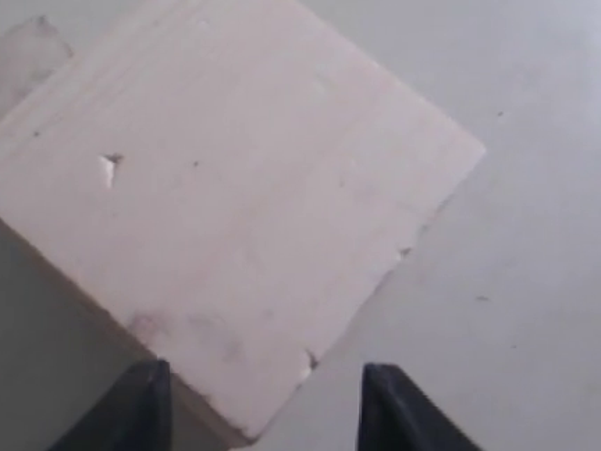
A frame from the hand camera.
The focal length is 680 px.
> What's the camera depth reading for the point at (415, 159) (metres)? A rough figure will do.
0.15
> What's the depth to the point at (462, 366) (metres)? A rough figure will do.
0.21
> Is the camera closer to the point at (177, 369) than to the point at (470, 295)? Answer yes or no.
yes
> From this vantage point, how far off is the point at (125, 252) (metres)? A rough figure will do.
0.13
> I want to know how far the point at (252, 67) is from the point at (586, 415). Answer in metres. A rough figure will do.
0.15
